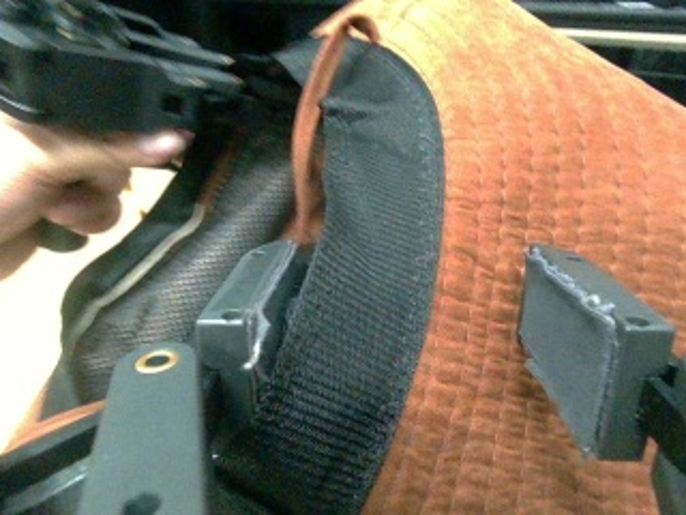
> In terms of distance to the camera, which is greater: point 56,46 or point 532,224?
Looks like point 56,46.
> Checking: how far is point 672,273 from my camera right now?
0.121 m, roughly.
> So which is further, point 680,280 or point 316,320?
Point 680,280, by depth.
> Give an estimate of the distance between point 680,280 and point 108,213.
Close to 0.226 m.
